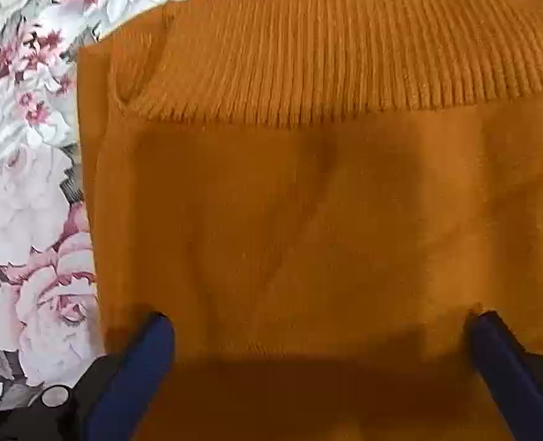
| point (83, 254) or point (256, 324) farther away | point (83, 254) |
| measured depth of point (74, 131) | 16.3 cm |
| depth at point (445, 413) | 10.3 cm |
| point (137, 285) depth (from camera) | 12.7 cm |
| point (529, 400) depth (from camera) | 6.6 cm |
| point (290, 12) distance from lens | 12.8 cm |
